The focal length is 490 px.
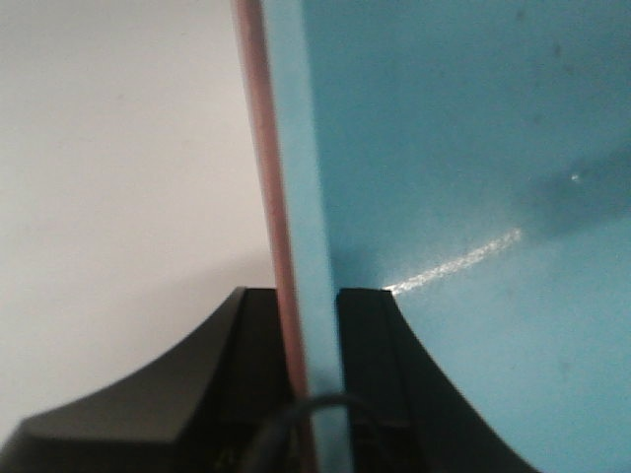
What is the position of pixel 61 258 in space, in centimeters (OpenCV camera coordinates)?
(-13.8, 2.5, 28.0)

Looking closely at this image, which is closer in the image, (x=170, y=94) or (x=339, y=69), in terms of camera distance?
(x=339, y=69)

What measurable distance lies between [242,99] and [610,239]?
21.8 centimetres

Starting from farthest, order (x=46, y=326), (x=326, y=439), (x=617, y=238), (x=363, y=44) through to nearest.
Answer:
(x=46, y=326)
(x=617, y=238)
(x=363, y=44)
(x=326, y=439)

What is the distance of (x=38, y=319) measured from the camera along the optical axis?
0.27 metres

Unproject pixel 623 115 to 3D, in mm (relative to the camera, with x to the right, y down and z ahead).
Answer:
(115, -36, 176)

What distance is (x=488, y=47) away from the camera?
15.9 centimetres

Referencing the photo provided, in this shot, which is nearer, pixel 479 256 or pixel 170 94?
pixel 479 256

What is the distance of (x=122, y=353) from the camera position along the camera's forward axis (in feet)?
0.91

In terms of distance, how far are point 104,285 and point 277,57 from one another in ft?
0.77

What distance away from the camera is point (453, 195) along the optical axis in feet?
0.55

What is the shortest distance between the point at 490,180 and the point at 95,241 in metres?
0.22

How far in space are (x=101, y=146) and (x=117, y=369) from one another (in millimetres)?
131

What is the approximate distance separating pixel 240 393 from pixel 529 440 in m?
0.15

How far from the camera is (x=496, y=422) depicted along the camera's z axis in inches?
7.05

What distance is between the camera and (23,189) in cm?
28.5

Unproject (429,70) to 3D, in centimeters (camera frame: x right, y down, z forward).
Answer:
(4.0, -4.6, 15.6)

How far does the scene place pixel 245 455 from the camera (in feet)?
0.24

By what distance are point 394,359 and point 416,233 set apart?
0.09m

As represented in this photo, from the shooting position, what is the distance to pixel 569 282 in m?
0.18

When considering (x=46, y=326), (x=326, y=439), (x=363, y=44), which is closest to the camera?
(x=326, y=439)

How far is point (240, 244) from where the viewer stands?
293 millimetres

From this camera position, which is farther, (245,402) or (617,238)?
(617,238)
